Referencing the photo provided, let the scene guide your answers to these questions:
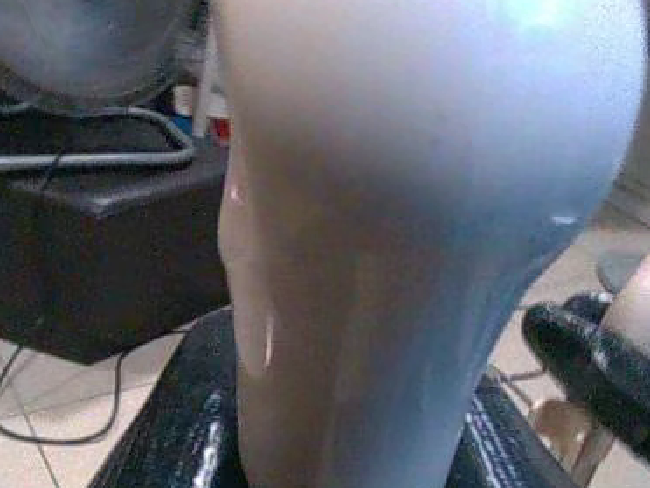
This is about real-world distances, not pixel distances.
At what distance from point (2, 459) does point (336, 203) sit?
992 millimetres

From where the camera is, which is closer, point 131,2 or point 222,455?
point 222,455

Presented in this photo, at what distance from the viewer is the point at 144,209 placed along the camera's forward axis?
40.87 inches

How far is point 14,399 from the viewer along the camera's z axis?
1000mm

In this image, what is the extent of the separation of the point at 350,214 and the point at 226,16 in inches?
0.86

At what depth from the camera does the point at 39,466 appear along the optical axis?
2.996ft

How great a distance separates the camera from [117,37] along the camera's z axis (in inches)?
39.60

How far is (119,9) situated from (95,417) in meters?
0.583

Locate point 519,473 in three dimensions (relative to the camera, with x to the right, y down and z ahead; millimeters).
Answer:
(17, 21, 65)

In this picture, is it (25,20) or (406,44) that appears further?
(25,20)

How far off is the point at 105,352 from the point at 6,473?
0.890 feet

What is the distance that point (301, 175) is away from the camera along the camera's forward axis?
65 millimetres

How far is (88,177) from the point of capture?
1028 mm

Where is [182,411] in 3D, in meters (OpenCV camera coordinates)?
(-0.013, 0.016, 0.066)

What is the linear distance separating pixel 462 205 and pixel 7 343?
3.834ft

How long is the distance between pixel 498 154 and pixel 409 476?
0.028m

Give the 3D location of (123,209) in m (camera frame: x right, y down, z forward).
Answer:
(-0.289, -0.049, 1.007)

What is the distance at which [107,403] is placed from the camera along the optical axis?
3.415ft

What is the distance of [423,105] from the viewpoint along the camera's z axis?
0.060m

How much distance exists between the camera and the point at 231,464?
0.201 ft
